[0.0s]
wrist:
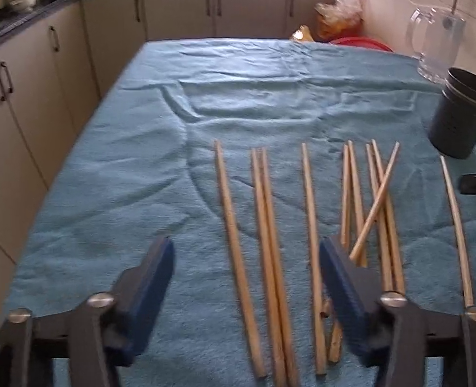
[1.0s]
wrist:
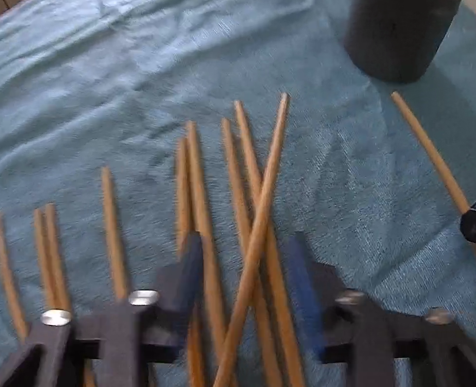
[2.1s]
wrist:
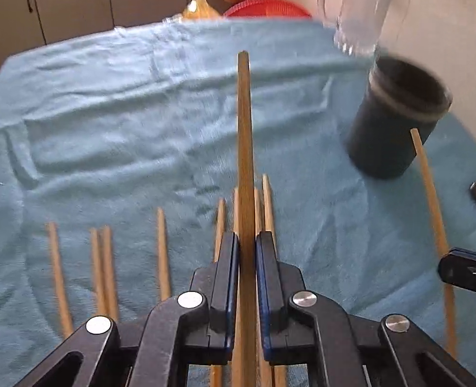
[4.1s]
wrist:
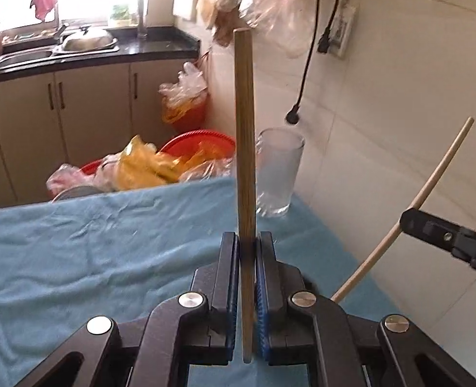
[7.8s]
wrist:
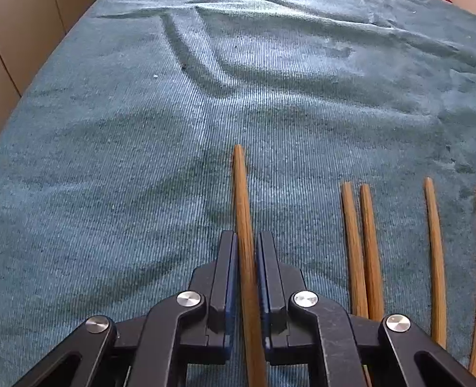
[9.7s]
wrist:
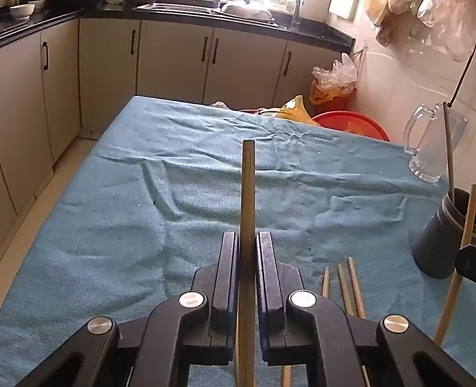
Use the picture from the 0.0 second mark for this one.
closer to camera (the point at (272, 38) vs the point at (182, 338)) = the point at (182, 338)
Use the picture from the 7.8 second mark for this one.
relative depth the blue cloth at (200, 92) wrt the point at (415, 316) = 55 millimeters
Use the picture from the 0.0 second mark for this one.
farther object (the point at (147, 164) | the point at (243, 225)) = the point at (147, 164)
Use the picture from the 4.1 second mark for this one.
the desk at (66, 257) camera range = 420 millimeters
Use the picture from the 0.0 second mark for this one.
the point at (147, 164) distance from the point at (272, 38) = 1385 millimeters
